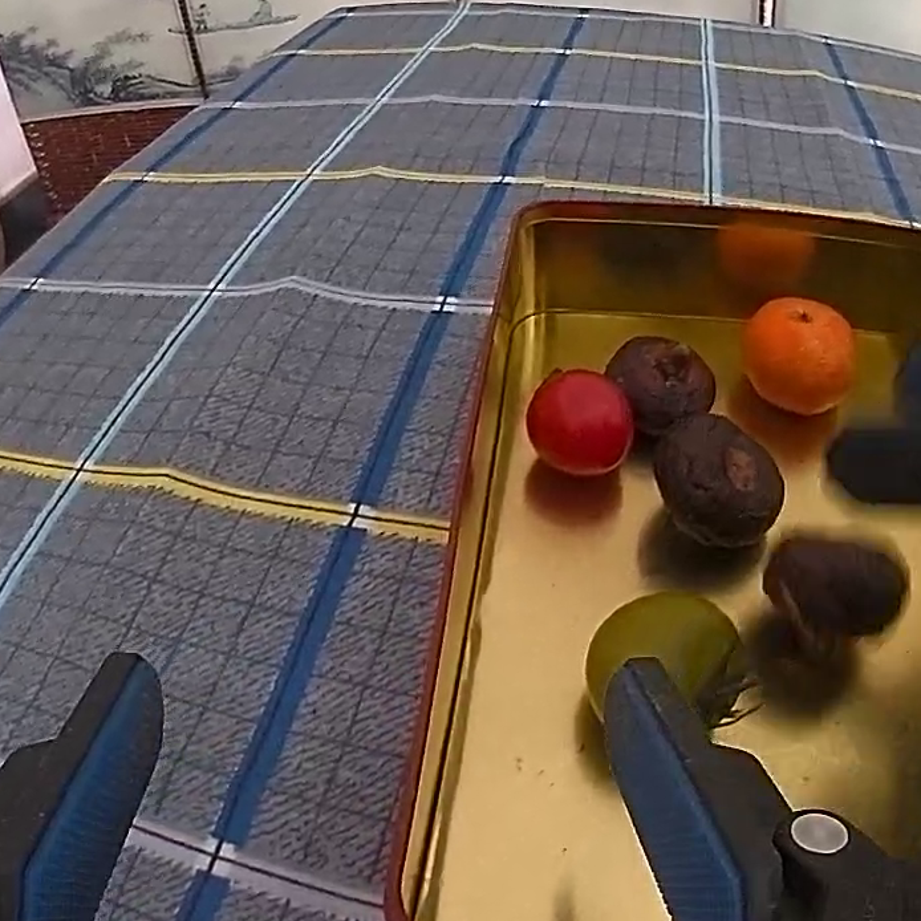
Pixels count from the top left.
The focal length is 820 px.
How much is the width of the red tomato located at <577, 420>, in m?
The red tomato located at <577, 420>: about 0.031 m.
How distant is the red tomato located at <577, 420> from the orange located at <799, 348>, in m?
Looks like 0.079 m.
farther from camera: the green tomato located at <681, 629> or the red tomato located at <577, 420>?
Farther: the red tomato
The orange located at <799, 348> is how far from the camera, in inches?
That's 9.1 in.
